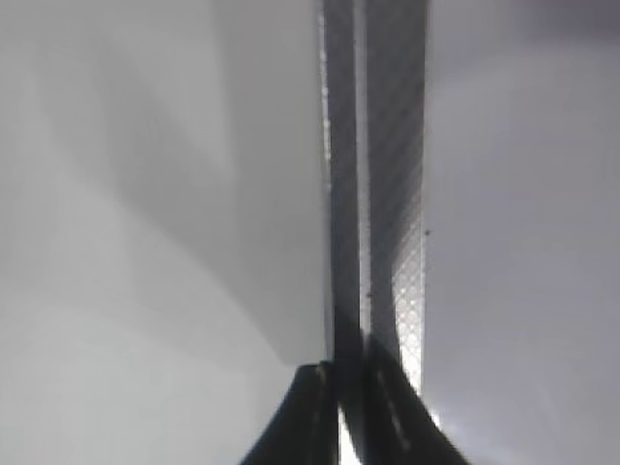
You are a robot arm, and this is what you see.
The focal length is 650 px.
- How far off is the spot at column 337, row 186 from whoever took this picture?
- ~4.4 in
- How far off is the spot at column 538, row 363 from whoever took this picture?
- ~5.1 in
- How far off is the spot at column 268, row 56 from whoever took this picture?
- ~4.2 in
- How far off is the spot at column 501, row 384 from whoever took this picture?
- ~5.2 in
- How far off is the spot at column 385, row 359 from whoever took this picture?
- ~4.9 in
- How far off is the spot at column 416, row 405 from whoever took this picture?
- ~3.9 in
- What is the distance between the camera and the spot at column 276, row 427?
- ~3.6 in
- How far apart, point to point, are the spot at column 385, row 359 and the spot at column 268, row 56?
- ~2.3 in
